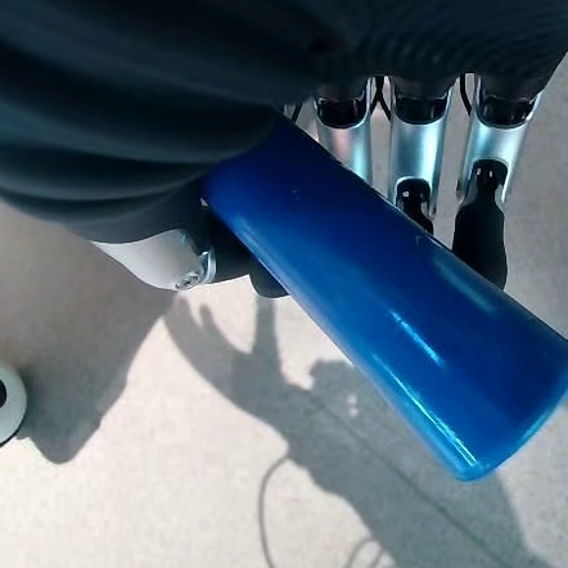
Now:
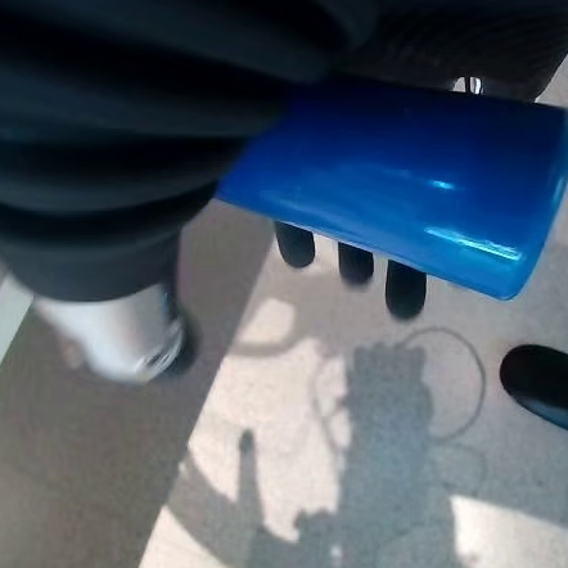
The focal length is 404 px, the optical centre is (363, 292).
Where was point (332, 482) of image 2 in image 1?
hidden
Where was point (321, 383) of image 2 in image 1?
hidden
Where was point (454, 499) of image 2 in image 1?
hidden
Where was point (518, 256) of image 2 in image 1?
moved
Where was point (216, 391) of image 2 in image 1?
hidden
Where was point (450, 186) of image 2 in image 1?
moved
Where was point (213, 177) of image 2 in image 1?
on the gripper
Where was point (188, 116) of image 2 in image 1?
on the gripper
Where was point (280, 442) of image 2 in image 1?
hidden
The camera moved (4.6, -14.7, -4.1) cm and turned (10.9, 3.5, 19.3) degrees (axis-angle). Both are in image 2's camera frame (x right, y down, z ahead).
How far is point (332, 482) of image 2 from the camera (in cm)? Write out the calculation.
Match in image 1: hidden, so can't triangulate
Estimated depth ≈ 52.0 cm
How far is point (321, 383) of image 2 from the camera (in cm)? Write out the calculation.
Match in image 1: hidden, so can't triangulate
Estimated depth ≈ 54.5 cm
